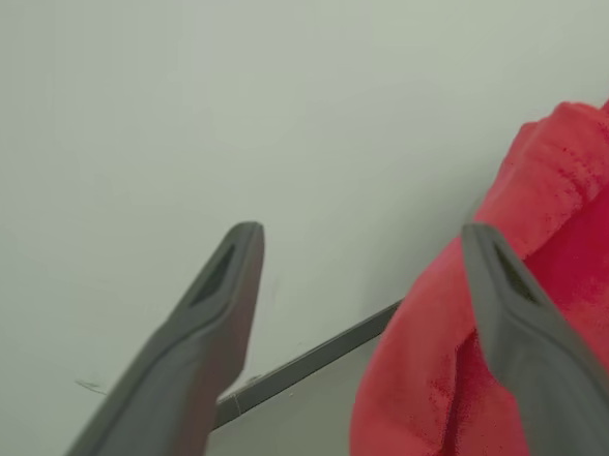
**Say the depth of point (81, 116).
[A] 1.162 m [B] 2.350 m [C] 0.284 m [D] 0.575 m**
D

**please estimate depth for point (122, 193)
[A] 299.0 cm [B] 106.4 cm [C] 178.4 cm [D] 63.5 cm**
D

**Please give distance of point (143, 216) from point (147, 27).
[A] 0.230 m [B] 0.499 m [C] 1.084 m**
A

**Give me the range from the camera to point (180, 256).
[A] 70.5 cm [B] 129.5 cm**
A

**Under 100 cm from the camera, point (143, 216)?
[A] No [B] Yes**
B

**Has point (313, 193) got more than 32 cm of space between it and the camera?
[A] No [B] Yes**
B

